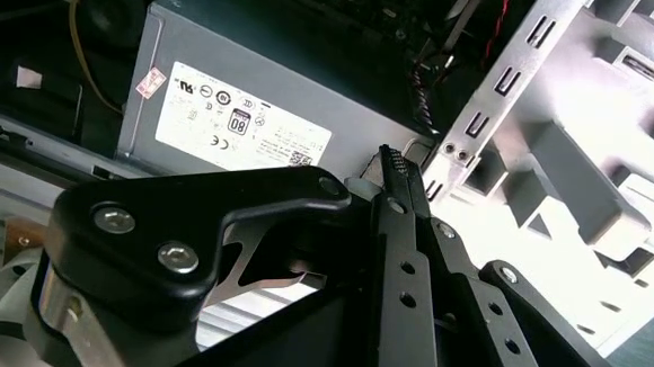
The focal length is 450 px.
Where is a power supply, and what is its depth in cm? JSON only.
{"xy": [261, 106], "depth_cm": 20.8}
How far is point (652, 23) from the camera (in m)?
0.314
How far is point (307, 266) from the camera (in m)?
0.113
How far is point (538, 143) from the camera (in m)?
0.369
